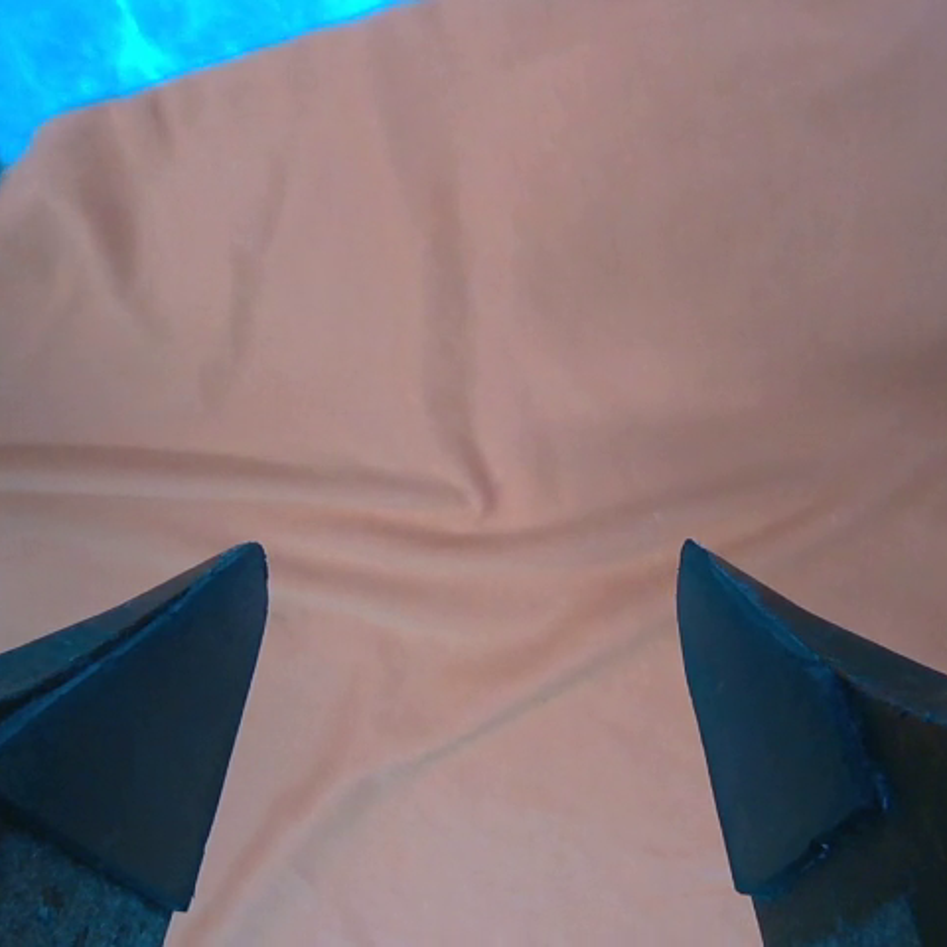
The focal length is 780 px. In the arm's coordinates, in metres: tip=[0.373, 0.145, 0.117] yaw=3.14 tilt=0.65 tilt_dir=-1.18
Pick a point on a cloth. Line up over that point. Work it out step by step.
Cloth: pixel (468, 304)
Spot straight below the gripper: (574, 439)
Offset right in the image ≈ -0.033 m
Offset up in the image ≈ 0.041 m
Image right, in the arm's axes = (cos(yaw), sin(yaw)) = (cos(3.14), sin(3.14)) = (-1.000, 0.002)
Image up, in the arm's axes = (-sin(yaw), cos(yaw)) = (-0.002, -1.000)
Move = offset right × image right + offset up × image up = -0.033 × (-1.000, 0.002) + 0.041 × (-0.002, -1.000) = (0.033, -0.041) m
Target = tip + move = (0.373, 0.145) + (0.033, -0.041) = (0.406, 0.104) m
Distance to move = √(0.033² + (-0.041)²) = 0.053 m
Lined up to begin with (within 0.02 m)? 0.053 ≥ 0.02, so no
